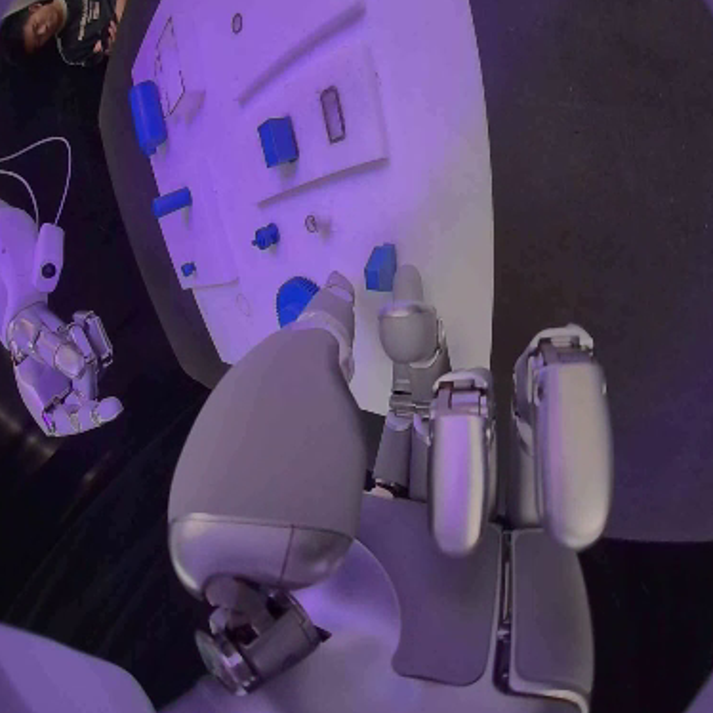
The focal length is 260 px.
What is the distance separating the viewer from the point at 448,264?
141 mm

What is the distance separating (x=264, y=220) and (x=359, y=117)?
11.3cm

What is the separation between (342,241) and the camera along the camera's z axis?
0.560 feet

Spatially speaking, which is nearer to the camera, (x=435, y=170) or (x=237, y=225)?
(x=435, y=170)

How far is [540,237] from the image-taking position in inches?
4.23

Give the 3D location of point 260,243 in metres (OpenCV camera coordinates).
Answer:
(-0.076, -0.071, 0.190)

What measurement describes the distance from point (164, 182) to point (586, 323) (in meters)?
0.431

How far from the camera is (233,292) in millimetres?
274

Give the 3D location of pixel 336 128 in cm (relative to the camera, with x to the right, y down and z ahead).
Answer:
(-1.2, -10.2, 12.4)

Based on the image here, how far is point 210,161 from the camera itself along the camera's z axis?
193mm

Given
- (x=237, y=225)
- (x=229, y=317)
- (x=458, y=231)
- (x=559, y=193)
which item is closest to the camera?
(x=559, y=193)

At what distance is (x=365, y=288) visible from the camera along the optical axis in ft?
0.596

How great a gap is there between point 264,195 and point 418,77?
0.131 metres

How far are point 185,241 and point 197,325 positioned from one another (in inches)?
6.59

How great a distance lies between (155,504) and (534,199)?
38.52 inches

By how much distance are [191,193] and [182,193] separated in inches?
0.41

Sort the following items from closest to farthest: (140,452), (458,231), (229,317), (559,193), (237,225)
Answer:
(559,193)
(458,231)
(237,225)
(229,317)
(140,452)

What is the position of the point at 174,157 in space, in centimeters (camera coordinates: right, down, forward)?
(-20.8, -17.8, 21.8)

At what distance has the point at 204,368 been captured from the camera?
1.572 feet

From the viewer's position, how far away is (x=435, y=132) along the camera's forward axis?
0.108 metres

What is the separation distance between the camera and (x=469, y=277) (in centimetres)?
13.8

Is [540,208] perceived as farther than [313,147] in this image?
No

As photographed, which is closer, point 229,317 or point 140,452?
point 229,317
